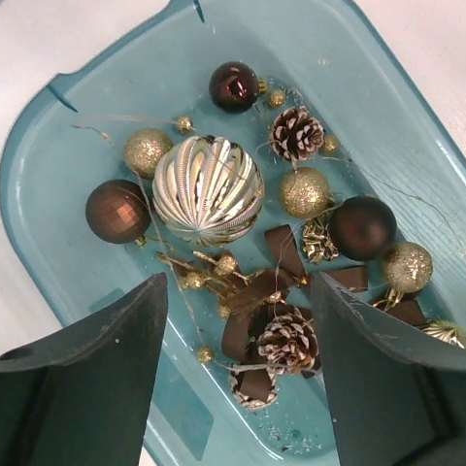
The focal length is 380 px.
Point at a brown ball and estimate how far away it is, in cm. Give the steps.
Position in the image: (116, 211)
Edge pixels: (108, 182), (125, 243)
Apparent size = sqrt((125 - 108)^2 + (243 - 182)^2) = 63 px
Actual size ≈ 4.5 cm
Depth = focal length * actual size / apparent size = 380 * 4.5 / 63 = 27.1 cm
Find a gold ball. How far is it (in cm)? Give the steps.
Position in the image: (305, 191)
Edge pixels: (304, 167), (304, 217)
Apparent size = 217 - 167 = 50 px
Actual size ≈ 3.6 cm
Depth = focal length * actual size / apparent size = 380 * 3.6 / 50 = 27.4 cm
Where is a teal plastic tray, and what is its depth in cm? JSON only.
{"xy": [316, 48], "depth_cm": 29.9}
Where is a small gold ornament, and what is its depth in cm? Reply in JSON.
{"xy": [206, 353], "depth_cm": 29.9}
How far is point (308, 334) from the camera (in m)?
0.274
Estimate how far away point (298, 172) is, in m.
0.273
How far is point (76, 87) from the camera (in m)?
0.230
